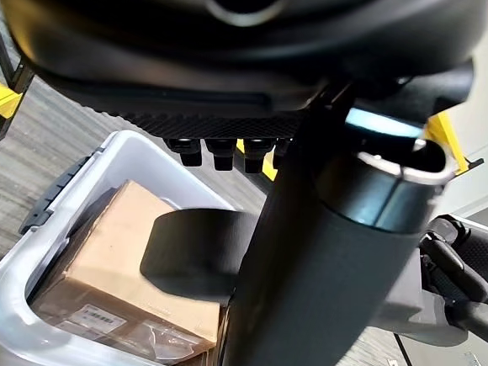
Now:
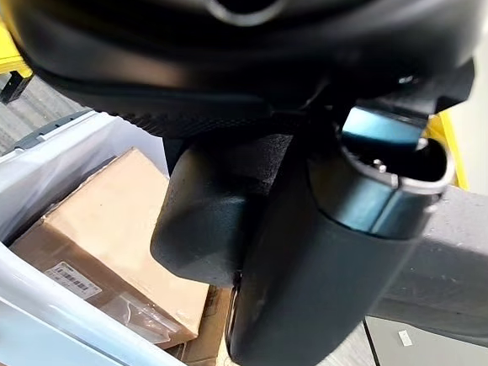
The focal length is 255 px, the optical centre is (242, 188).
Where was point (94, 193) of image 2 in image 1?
[103, 237]
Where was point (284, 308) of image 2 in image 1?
on the gripper
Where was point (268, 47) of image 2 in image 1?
on the gripper
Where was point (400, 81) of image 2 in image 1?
on the gripper
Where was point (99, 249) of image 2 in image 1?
[118, 288]
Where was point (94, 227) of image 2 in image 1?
[110, 269]
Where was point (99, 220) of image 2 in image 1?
[113, 261]
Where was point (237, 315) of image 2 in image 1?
on the gripper
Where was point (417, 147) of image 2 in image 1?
on the gripper
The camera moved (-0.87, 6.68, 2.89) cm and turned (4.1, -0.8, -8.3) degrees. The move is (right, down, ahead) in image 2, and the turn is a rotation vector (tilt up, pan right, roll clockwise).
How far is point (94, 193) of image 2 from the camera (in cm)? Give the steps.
Same point in image 1: (103, 237)
Lens distortion: small
Corrected for the turn = (103, 237) rotated by (-4.1, 0.8, 8.3) degrees = (99, 235)
Shift in y = 235 - 193 = 42 px
Pixels from centre = 235 - 188 = 47 px
Depth = (focal length * move down - pixels from centre * move ahead) / shift = (255 * 6.68 - 47 * 2.89) / 42 = (1703.4 - 135.83) / 42 = 1567.57 / 42 = 37.3 cm
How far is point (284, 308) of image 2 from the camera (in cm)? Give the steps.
Same point in image 1: it moves with the camera, so can't triangulate
Depth ≈ 7.5 cm
